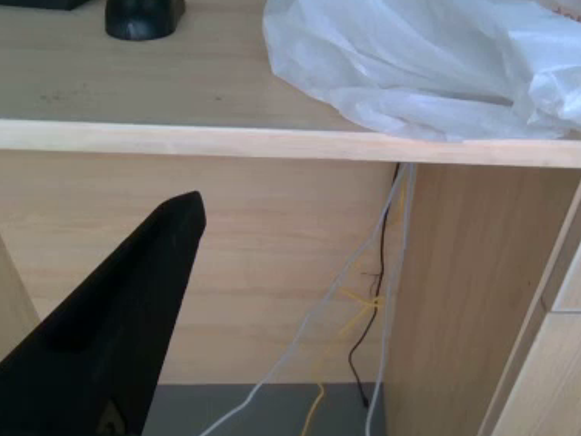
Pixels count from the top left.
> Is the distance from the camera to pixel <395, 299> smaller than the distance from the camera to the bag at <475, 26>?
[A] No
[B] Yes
A
